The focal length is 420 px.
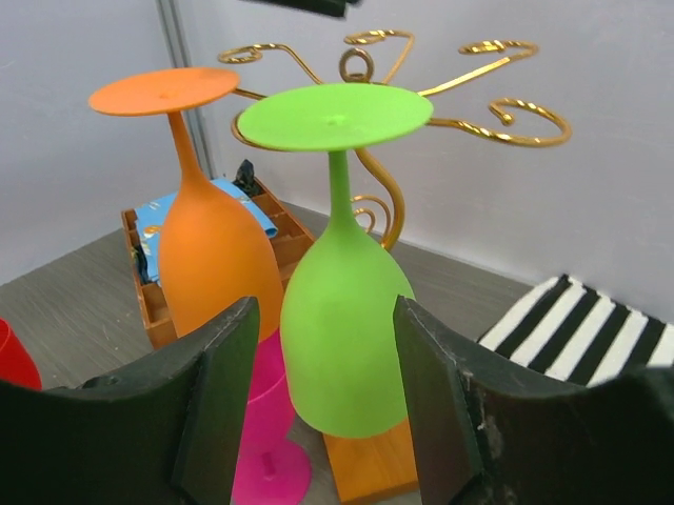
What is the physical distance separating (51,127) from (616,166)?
33.45 inches

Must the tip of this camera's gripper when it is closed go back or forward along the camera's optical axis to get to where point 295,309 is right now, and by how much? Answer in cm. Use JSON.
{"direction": "forward", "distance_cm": 5.8}

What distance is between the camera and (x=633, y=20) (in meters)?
0.413

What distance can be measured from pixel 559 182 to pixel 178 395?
1.867 ft

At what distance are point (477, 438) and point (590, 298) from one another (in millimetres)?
574

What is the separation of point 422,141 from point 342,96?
0.469m

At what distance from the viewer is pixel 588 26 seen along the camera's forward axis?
43.6 centimetres

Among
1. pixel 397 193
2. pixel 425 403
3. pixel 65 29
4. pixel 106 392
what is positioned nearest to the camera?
pixel 106 392

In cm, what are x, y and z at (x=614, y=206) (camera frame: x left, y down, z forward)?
(-34.8, -6.2, 50.2)

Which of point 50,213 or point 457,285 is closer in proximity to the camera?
point 457,285

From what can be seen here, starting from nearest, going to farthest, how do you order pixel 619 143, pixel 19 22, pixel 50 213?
pixel 619 143 < pixel 19 22 < pixel 50 213

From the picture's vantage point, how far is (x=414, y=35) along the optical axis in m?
0.548

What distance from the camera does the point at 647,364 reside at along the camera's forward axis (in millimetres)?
453

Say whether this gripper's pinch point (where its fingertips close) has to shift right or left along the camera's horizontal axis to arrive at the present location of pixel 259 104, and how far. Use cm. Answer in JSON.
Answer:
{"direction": "left", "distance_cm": 2.8}

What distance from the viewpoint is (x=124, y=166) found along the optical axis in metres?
0.820

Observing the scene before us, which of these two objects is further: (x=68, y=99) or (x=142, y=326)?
(x=68, y=99)

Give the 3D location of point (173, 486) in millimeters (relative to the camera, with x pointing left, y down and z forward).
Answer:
(29, 42, 75)

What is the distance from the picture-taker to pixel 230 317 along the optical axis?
12.1 cm

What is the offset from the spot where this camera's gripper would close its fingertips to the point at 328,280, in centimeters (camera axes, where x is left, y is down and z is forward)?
(-0.1, -0.7, 4.5)

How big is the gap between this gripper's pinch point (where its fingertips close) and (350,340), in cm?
5.1

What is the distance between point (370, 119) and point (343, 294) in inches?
3.11

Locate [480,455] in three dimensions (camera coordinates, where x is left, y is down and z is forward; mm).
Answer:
(-24, 32, 66)

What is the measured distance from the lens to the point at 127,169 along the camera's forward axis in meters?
0.827

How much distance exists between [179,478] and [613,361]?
52.2 cm

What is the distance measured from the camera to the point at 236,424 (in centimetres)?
11.7

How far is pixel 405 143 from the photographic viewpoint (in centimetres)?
63.4

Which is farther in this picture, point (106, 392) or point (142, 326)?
point (142, 326)
